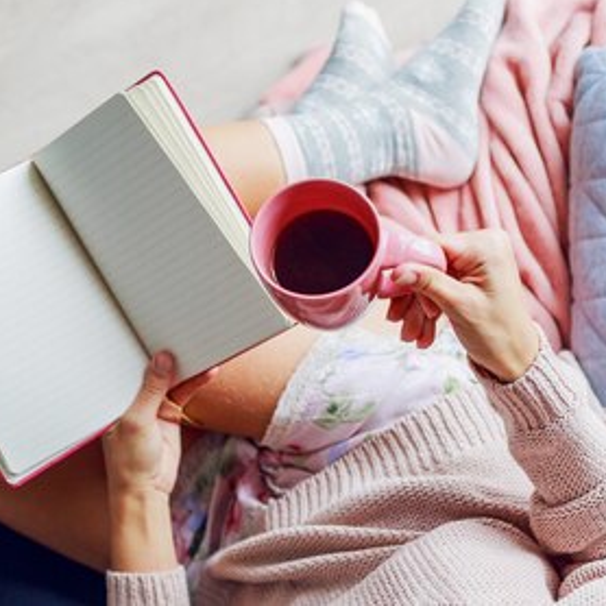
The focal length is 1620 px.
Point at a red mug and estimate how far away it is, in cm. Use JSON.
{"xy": [330, 251], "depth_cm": 102.4}
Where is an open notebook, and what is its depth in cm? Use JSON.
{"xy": [77, 280], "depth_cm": 120.7}
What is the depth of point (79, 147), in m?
1.18
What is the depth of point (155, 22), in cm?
179.2
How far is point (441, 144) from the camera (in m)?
1.41
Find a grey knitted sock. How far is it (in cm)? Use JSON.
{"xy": [404, 110], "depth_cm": 142.2}
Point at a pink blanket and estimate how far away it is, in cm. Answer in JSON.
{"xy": [541, 112], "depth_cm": 143.0}
